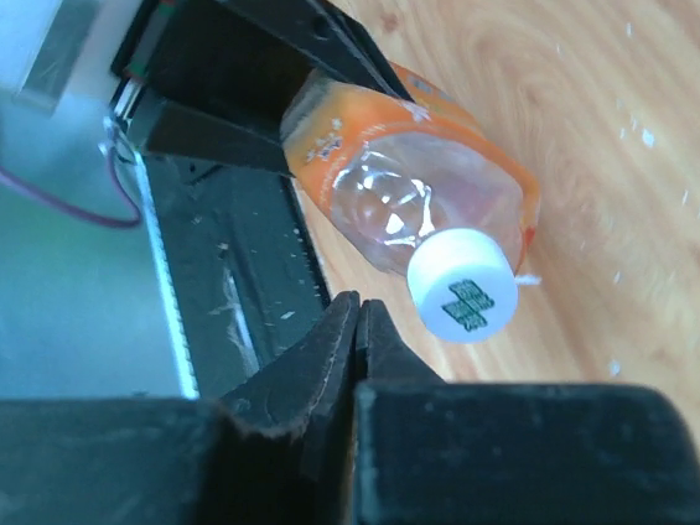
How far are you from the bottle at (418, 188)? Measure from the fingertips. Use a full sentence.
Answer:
The gap between the jaw tips and the bottle at (418, 188) is about 4.3 centimetres.
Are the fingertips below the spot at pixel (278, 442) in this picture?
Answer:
No.
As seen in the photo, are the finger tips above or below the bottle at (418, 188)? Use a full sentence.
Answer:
In the photo, the finger tips are below the bottle at (418, 188).
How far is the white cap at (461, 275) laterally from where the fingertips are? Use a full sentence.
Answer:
Measured sideways from the fingers, the position of the white cap at (461, 275) is 2.7 centimetres right.
